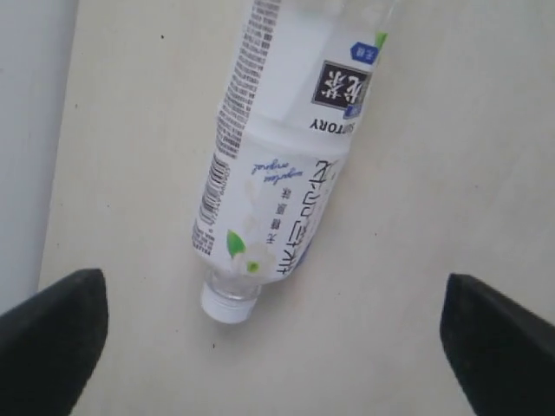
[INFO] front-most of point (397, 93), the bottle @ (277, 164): The bottle @ (277, 164).
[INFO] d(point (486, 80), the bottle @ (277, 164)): 99 millimeters.
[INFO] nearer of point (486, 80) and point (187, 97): Point (486, 80).
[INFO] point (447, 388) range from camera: 222 millimeters.
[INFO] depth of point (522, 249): 193 millimeters.
